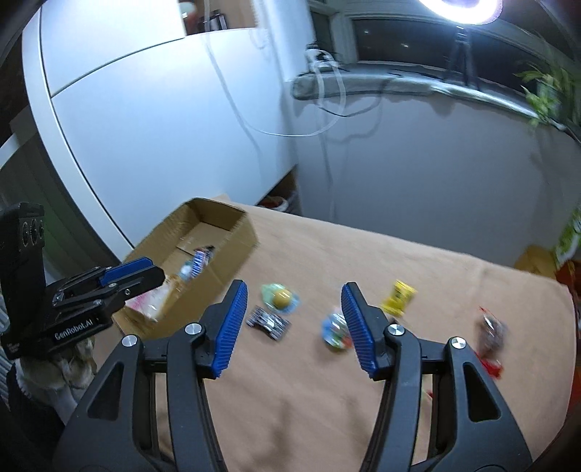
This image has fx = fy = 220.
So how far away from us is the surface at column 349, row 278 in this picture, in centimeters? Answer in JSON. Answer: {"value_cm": 28.9}
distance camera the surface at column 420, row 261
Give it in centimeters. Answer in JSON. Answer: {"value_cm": 28.2}
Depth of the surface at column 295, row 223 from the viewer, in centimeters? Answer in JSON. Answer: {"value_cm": 38.5}
